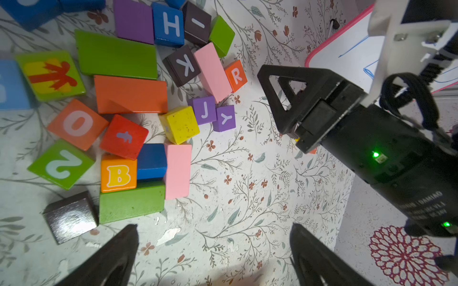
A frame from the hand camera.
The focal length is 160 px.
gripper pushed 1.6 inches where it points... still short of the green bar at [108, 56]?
yes

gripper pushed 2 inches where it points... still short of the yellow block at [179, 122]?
yes

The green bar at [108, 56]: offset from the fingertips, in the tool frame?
3.6 inches left, then 3.4 inches up, then 3.4 inches forward

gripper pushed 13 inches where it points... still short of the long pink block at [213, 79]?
no

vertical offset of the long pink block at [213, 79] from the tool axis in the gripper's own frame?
2.5 inches up

